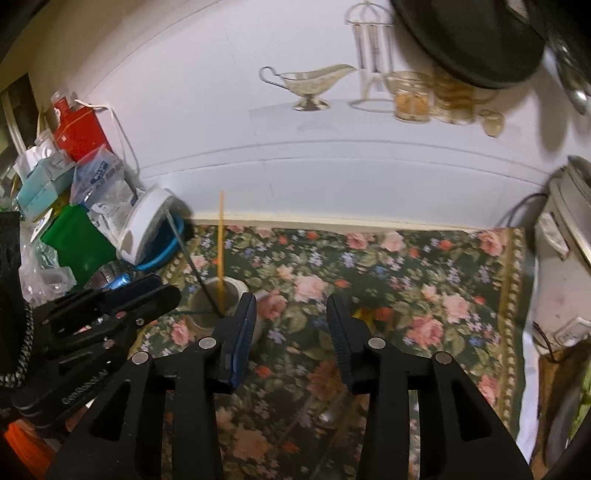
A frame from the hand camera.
(1) Not the pixel distance, the real one: how far is the flowery green cloth at pixel column 406, row 280 from the spot at column 227, row 364, in cm? Tell me briefly.
Solution: That's roughly 36.3 cm.
(2) What's the 3D distance the spot at column 97, row 212 to the spot at column 343, row 285, in cm? Tell me briefly.
Solution: Roughly 50.4 cm.
(3) closest to cam between the spot at column 293, row 397 and the spot at column 343, row 285? Tell me briefly.
Solution: The spot at column 293, row 397 is closest.
